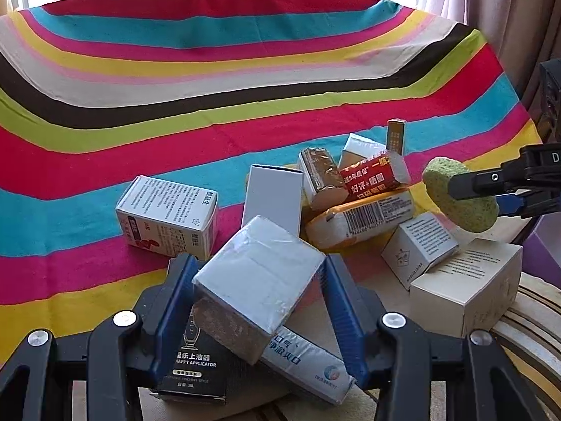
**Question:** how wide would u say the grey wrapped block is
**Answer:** Probably around 1.3 inches.

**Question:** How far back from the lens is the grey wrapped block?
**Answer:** Its depth is about 3.9 inches.

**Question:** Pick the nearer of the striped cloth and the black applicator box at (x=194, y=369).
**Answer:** Looks like the black applicator box.

